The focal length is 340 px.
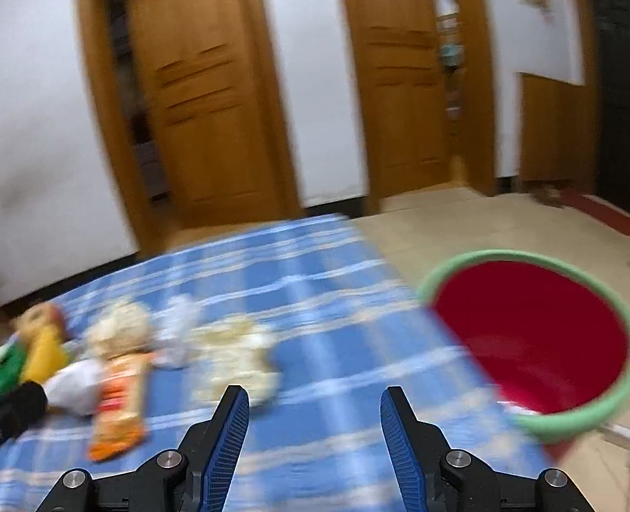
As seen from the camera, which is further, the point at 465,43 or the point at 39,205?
the point at 465,43

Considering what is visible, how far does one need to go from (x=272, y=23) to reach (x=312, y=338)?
5.524 ft

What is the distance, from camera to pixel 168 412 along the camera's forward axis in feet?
0.708

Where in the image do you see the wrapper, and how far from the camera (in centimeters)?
(121, 408), 19.8 centimeters

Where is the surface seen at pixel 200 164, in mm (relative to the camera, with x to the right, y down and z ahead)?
(-715, -592, 2002)

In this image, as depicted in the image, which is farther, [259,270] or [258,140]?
[258,140]

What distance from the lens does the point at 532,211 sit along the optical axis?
1.809 m

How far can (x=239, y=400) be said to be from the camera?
0.101 meters

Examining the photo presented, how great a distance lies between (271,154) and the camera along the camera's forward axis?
1873 mm

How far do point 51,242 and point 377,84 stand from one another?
2.151 m

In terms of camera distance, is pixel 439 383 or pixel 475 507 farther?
pixel 439 383

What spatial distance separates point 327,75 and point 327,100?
142 mm

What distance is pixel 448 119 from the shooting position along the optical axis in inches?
87.30

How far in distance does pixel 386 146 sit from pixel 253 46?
102.5 cm

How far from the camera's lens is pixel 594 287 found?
283 millimetres

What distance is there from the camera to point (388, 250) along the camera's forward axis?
1.571m

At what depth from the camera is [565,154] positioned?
6.558 ft

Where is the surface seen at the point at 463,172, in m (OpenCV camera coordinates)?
(1.124, -0.670, 2.379)
